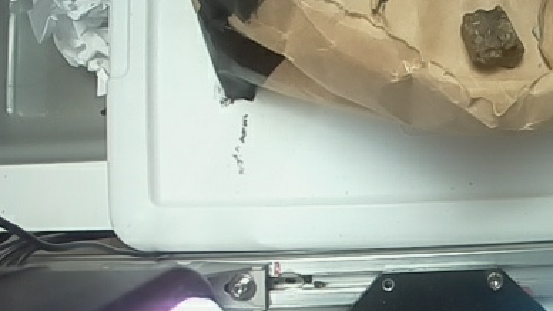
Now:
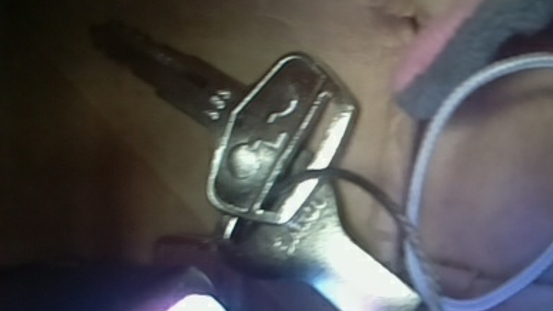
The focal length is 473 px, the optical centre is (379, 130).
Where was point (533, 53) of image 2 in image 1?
out of view
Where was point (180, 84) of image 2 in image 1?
out of view
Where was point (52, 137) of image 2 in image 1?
out of view
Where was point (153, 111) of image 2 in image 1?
out of view
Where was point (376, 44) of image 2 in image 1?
out of view
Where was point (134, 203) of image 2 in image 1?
out of view
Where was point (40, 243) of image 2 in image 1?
out of view
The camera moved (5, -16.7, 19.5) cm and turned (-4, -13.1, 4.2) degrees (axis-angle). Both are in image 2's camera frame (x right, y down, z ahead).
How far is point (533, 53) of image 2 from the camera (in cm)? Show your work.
Match in image 1: out of view, so can't triangulate
Depth by eye ≈ 6.0 cm
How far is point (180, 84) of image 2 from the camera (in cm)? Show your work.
Match in image 1: out of view, so can't triangulate
Depth by eye ≈ 8.7 cm
